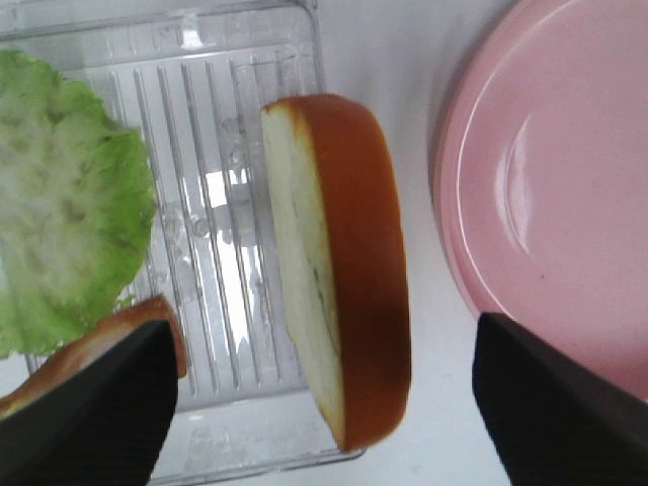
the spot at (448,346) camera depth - 26.6 centimetres
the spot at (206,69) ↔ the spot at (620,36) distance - 19.9 centimetres
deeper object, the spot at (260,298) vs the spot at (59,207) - The spot at (260,298)
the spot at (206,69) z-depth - 23.8 centimetres
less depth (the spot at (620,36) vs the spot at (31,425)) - The spot at (31,425)
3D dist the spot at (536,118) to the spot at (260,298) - 16.3 centimetres
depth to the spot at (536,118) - 24.7 centimetres
